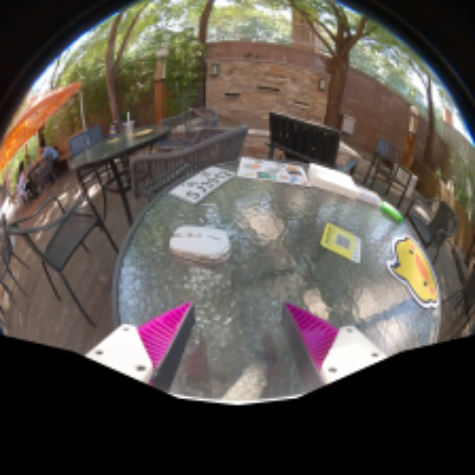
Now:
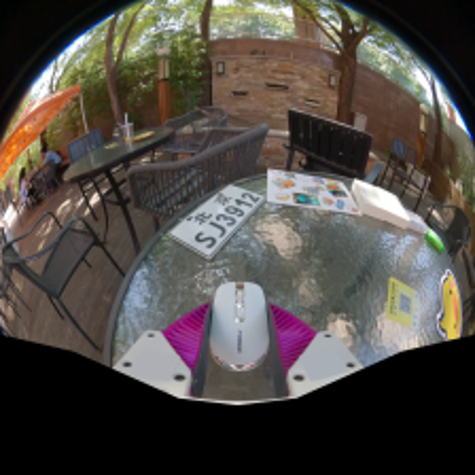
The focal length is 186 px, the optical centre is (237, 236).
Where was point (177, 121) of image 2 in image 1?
[171, 121]
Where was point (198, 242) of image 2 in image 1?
[187, 196]
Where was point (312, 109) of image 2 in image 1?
[301, 111]
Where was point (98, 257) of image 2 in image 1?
[96, 242]
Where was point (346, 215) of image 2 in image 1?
[297, 186]
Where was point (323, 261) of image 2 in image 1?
[270, 208]
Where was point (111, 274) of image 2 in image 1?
[108, 256]
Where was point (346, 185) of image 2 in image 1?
[304, 168]
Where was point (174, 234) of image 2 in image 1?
[172, 192]
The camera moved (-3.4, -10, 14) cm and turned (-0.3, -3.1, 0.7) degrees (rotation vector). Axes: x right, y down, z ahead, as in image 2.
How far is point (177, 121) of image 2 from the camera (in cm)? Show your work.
In image 1: (171, 121)
Lens distortion: too large to triangulate
Depth ≈ 151.6 cm
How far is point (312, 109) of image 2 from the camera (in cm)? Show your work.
In image 1: (301, 111)
Lens distortion: too large to triangulate
Depth ≈ 288.8 cm
